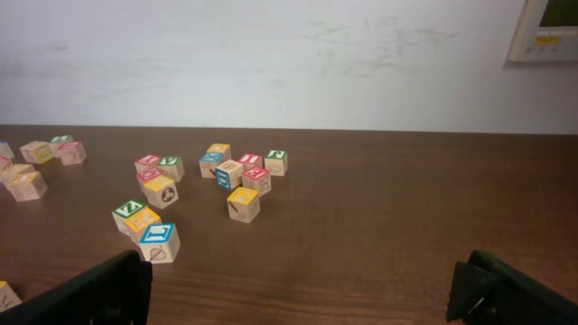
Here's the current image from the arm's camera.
<question>How far from the camera would you say the blue-faced cube seen at <159, 244> is?</question>
<answer>~30.3 centimetres</answer>
<question>Could you tell me whether the blue-faced cube seen at <159, 244> would fit into a gap 1.9 centimetres wide?</question>
<answer>no</answer>
